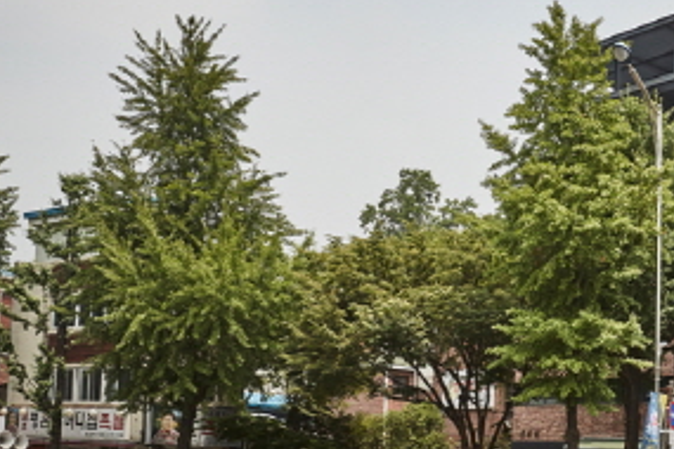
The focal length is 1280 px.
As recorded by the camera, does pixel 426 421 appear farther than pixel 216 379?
Yes

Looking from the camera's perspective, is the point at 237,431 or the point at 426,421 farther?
the point at 426,421

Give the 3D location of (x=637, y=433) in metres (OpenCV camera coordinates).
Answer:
(10.73, 7.51, 45.13)

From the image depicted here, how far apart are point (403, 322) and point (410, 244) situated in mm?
4529

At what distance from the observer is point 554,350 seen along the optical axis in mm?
36493

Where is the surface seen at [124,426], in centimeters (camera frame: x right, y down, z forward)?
(-952, 912, 6001)

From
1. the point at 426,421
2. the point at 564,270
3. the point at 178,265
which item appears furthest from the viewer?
the point at 426,421

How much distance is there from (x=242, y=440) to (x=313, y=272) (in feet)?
28.4

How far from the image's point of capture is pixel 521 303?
42.2 meters

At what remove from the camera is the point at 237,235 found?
45641mm

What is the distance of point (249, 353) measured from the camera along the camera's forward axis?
45642mm

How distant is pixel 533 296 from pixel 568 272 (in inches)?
57.7

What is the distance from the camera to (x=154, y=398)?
47.9m

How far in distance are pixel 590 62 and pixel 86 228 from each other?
23.5 m

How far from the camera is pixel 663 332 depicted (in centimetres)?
4296

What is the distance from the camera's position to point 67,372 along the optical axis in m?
66.8

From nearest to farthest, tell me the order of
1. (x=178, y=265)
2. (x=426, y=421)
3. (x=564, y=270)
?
(x=564, y=270) < (x=178, y=265) < (x=426, y=421)

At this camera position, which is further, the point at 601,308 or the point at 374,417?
the point at 374,417

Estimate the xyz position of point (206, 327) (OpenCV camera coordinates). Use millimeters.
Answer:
(-4357, 3479, 44559)

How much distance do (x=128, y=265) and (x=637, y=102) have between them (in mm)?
18388

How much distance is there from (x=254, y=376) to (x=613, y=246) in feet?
52.6

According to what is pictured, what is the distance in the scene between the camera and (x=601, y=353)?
36177 millimetres

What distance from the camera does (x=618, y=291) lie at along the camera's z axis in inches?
1465
